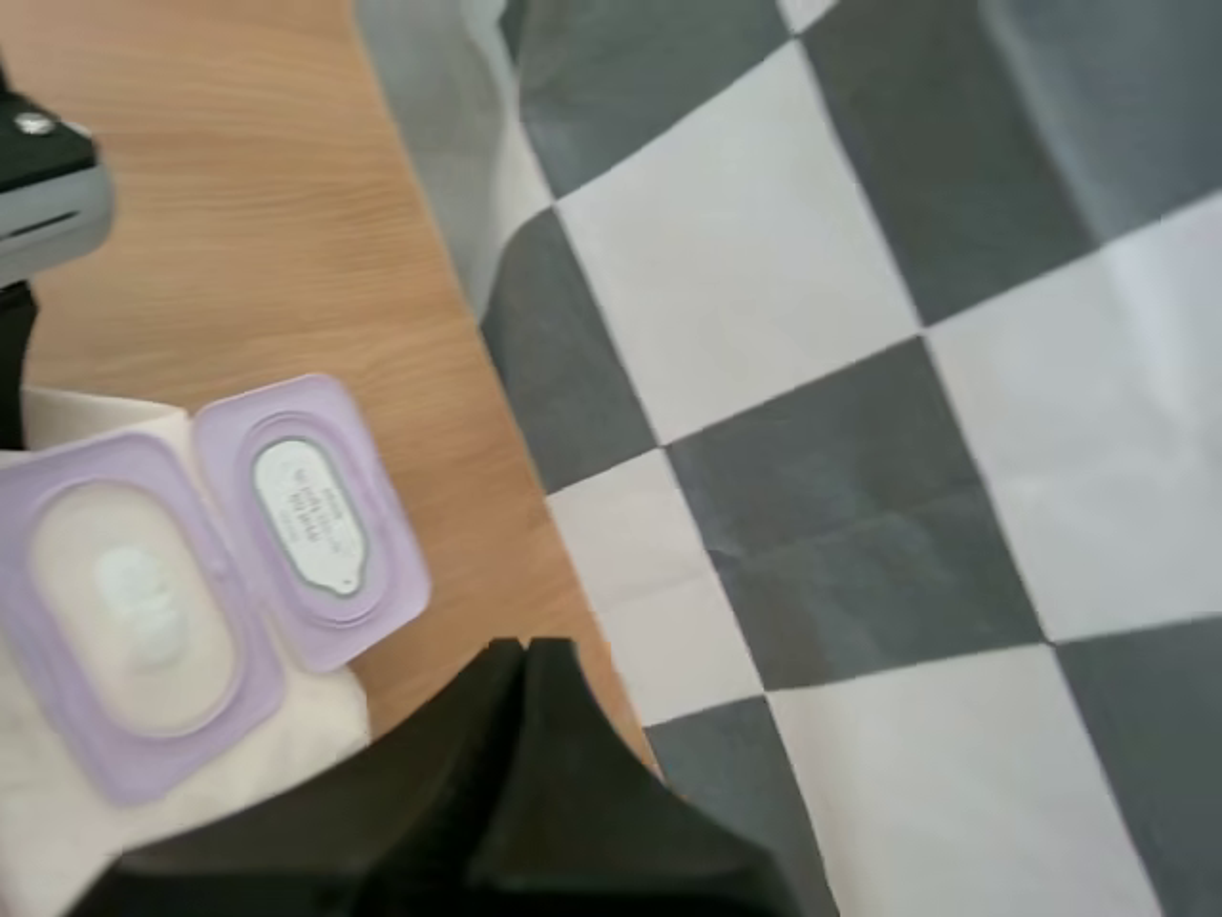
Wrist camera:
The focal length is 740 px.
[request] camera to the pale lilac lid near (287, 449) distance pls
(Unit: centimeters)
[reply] Approx. 29 centimeters.
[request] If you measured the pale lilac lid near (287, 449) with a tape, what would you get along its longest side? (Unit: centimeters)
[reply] Approx. 11 centimeters.
